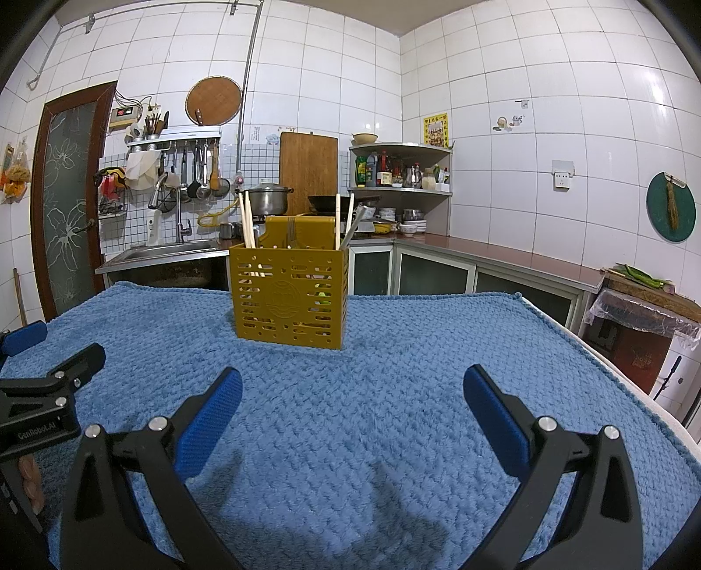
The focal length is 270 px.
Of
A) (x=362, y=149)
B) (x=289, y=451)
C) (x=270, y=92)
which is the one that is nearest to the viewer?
(x=289, y=451)

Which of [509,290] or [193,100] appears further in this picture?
[193,100]

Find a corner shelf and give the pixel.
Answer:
(409,190)

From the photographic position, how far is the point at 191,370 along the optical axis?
267mm

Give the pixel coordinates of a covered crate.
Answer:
(649, 316)

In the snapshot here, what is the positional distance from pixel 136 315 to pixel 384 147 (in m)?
1.757

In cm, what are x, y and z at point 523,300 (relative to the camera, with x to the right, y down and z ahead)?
(38.8, 2.8, 51.8)

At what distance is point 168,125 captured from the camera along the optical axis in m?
1.115

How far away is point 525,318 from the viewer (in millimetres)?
450

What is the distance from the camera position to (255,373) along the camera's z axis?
28.0 centimetres

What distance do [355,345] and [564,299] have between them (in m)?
0.871

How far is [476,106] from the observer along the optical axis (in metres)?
1.397

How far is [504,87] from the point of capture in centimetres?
116.5

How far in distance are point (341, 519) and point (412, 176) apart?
6.088 feet

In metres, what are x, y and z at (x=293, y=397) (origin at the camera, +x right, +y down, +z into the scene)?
(-0.057, 0.108, 0.249)

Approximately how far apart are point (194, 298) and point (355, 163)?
1.718 m

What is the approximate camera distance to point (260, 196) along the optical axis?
48.53 inches

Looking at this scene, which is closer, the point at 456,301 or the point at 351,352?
the point at 351,352

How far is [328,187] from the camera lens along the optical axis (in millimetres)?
1797
